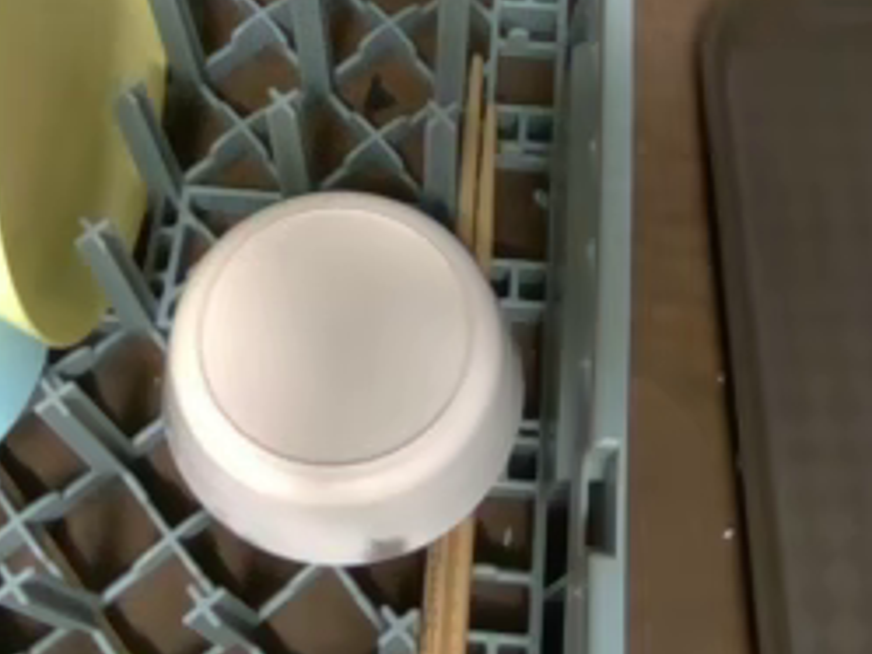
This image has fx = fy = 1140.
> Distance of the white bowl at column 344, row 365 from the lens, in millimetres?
about 334 millimetres
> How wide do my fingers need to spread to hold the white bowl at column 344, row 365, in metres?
about 0.105 metres
